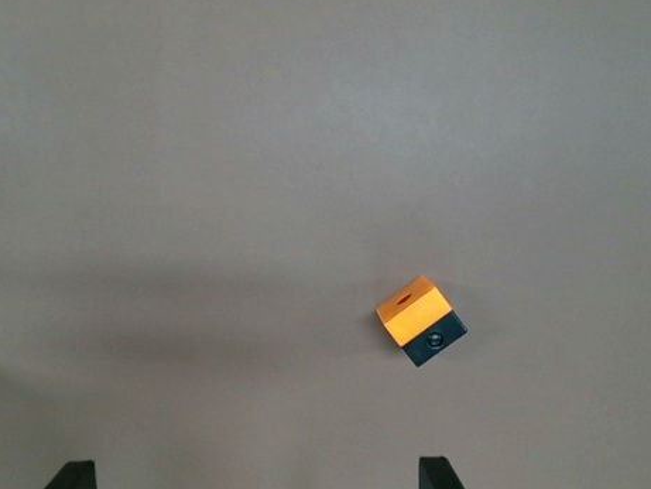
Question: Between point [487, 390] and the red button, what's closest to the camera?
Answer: Not visible.

Question: Less than 90 cm from the camera: is that where point [297, 338] is? (yes/no)
Answer: Yes.

